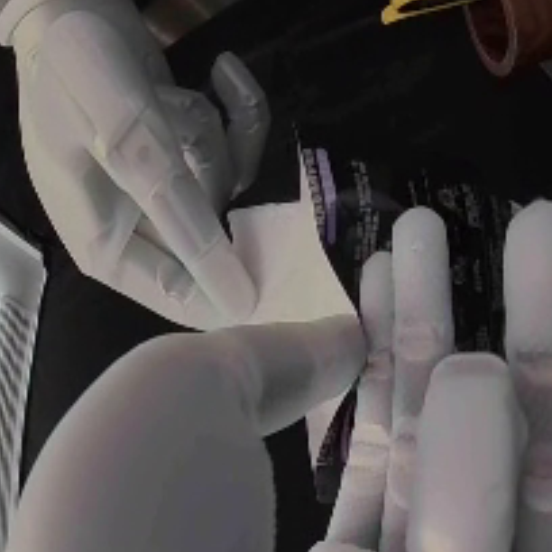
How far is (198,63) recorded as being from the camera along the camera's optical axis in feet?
3.702

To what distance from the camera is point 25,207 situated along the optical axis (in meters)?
1.353

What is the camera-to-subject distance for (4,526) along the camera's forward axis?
933 millimetres

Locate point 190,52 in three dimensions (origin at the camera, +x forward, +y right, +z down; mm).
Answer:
(1108, -270, -573)

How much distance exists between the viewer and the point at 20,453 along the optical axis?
3.611 ft

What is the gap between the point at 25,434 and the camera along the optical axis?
3.740ft

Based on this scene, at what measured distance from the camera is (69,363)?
3.714ft

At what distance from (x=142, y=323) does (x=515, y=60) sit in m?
0.970

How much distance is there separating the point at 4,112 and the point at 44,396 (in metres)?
0.810

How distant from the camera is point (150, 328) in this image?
96.2 cm

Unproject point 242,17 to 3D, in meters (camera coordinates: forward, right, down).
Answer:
(1.054, -0.109, -0.635)

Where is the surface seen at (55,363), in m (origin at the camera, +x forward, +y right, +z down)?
(1.183, -0.799, 0.219)

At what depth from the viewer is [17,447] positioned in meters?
1.104

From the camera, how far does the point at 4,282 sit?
4.233 feet
